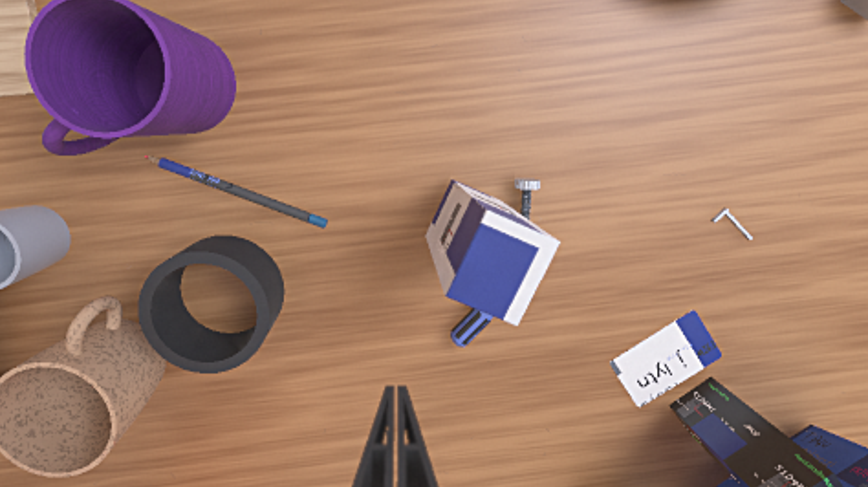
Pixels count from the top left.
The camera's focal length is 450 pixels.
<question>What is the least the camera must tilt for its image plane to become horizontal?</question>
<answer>16°</answer>
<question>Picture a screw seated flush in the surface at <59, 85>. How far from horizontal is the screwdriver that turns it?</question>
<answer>0°</answer>
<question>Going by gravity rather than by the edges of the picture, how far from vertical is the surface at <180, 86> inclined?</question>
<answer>0°</answer>
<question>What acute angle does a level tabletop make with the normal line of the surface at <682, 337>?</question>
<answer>90°</answer>
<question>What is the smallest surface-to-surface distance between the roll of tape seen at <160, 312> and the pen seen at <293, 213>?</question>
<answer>1.3in</answer>
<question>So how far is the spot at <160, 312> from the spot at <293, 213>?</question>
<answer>4.8in</answer>
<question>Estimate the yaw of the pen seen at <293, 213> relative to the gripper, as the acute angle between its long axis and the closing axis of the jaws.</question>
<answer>21°</answer>
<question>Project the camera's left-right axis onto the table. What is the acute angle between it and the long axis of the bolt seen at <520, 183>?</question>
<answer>88°</answer>
